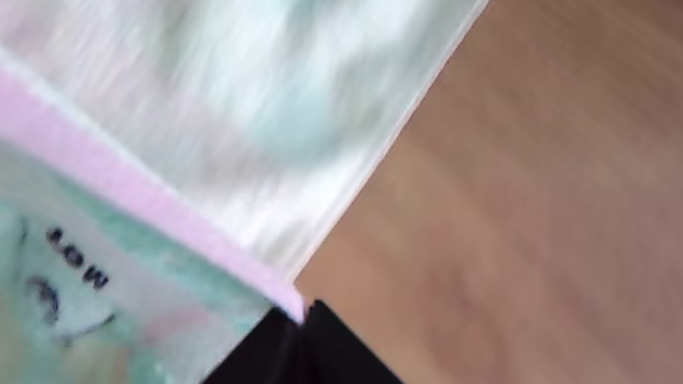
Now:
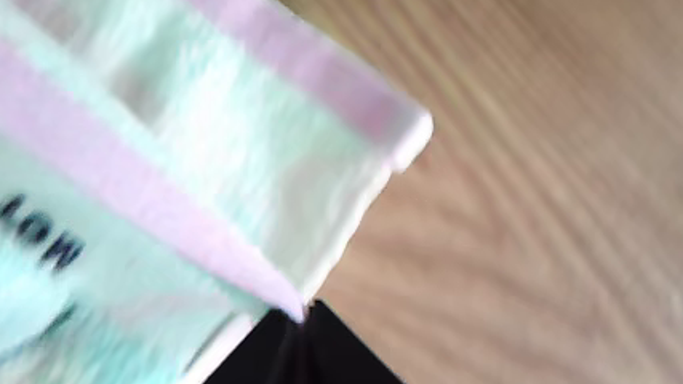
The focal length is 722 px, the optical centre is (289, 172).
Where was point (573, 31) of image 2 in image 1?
out of view
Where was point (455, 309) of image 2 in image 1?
out of view
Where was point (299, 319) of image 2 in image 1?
on the gripper
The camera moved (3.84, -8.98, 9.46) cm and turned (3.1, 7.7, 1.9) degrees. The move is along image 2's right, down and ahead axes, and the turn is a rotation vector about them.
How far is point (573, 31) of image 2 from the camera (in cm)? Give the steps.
Match in image 1: out of view, so can't triangulate
Depth ≈ 17.9 cm
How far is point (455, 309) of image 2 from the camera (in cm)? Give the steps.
Match in image 1: out of view, so can't triangulate
Depth ≈ 16.6 cm
